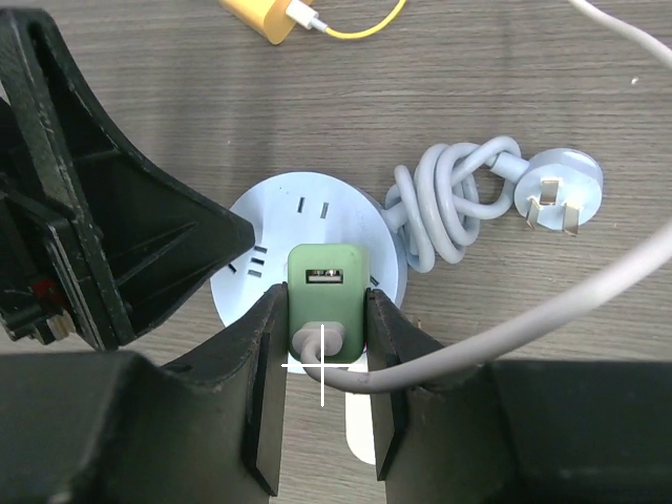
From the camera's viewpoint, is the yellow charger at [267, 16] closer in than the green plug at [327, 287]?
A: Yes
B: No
B
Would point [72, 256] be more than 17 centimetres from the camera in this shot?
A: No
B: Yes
A
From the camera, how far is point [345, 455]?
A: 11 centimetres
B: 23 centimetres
B
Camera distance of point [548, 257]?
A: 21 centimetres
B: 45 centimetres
A
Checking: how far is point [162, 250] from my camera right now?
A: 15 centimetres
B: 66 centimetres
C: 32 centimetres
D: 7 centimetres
A
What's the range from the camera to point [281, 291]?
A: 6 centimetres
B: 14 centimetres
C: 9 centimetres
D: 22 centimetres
B
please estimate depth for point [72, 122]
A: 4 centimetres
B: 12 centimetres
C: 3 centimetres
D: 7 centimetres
B
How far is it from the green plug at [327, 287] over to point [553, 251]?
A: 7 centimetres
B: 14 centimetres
B
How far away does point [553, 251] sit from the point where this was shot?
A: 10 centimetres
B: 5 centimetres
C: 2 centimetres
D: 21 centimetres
D
